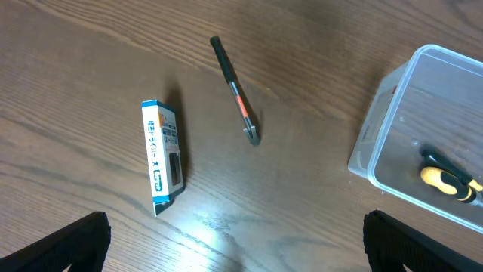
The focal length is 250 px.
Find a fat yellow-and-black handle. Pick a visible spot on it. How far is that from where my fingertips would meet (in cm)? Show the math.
Where the fingertips would meet: at (240, 223), depth ≈ 9.5 cm
Fat yellow-and-black handle: at (436, 177), depth ≈ 34.8 cm
Forward = object depth - fingertip depth = 34.8 - 9.5 = 25.3 cm
Right of the fingertips ≈ 27.8 cm
Down from the fingertips ≈ 2.6 cm
Straight-line distance = √(forward² + right² + down²) = √(25.3² + 27.8² + 2.6²) = 37.7 cm
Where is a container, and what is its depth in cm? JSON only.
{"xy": [425, 112], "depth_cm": 38.3}
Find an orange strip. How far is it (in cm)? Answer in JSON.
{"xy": [238, 98], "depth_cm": 37.9}
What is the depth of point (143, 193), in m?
0.39
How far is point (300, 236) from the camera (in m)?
0.38
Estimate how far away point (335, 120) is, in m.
0.39
